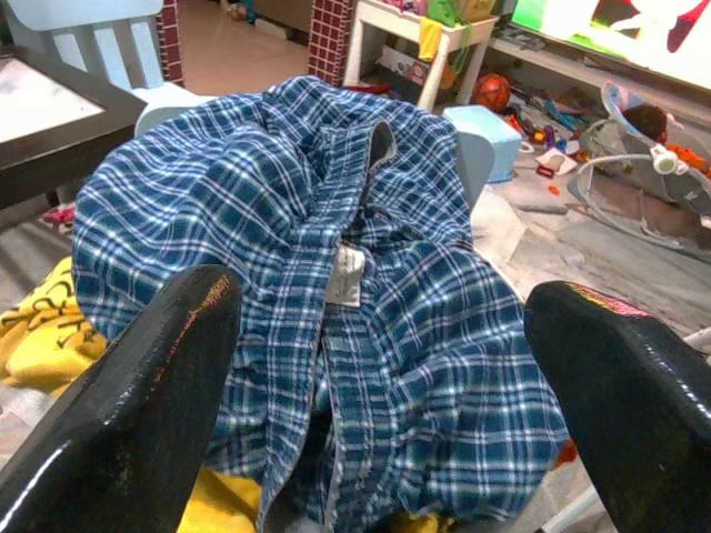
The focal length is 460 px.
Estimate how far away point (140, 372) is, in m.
0.06
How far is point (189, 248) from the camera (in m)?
0.23
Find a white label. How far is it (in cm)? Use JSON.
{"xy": [344, 283], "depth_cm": 26.6}
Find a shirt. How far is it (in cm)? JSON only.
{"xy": [386, 388], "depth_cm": 23.5}
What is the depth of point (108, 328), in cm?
22.8
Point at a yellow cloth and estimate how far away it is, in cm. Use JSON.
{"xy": [50, 343], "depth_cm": 26.6}
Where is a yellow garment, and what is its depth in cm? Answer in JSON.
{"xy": [430, 28], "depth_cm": 172.3}
